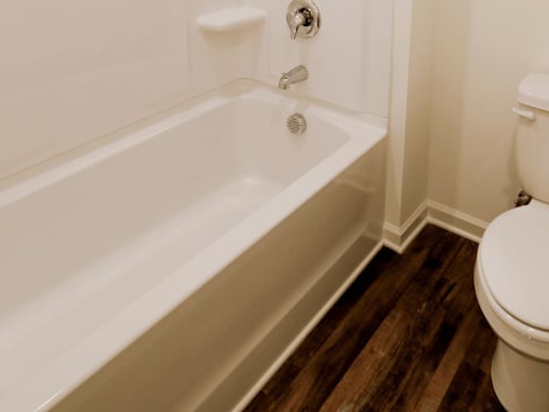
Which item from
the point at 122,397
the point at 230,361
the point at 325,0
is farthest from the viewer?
the point at 325,0

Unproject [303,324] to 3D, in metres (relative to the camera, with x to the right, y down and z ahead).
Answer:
(0.09, 0.38, 1.92)

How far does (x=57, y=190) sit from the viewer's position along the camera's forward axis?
1820 mm

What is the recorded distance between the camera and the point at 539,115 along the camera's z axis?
5.54 feet

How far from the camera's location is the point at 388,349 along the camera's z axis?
1.85 m

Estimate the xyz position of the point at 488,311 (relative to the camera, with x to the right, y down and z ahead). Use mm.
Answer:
(534, 263, 1456)

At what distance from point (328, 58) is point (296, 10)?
19 centimetres

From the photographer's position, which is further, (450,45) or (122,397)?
(450,45)

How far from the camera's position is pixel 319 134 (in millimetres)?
2176

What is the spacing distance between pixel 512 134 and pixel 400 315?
2.37ft

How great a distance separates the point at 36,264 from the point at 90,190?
28cm

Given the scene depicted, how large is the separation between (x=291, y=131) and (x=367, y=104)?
0.34 meters

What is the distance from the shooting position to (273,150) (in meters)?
2.34

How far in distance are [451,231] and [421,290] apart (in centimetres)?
38

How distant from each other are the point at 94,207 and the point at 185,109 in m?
0.51

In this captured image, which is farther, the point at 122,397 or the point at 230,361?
the point at 230,361

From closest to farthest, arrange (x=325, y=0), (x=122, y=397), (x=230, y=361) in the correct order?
(x=122, y=397) → (x=230, y=361) → (x=325, y=0)

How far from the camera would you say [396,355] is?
1831 mm

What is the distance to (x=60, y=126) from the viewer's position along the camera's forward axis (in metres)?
1.82

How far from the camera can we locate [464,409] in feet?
5.44

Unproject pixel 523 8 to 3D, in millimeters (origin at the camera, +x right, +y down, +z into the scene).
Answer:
(762, -605, 1787)

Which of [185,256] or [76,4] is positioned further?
[185,256]

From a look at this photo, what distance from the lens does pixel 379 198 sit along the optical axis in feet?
7.15
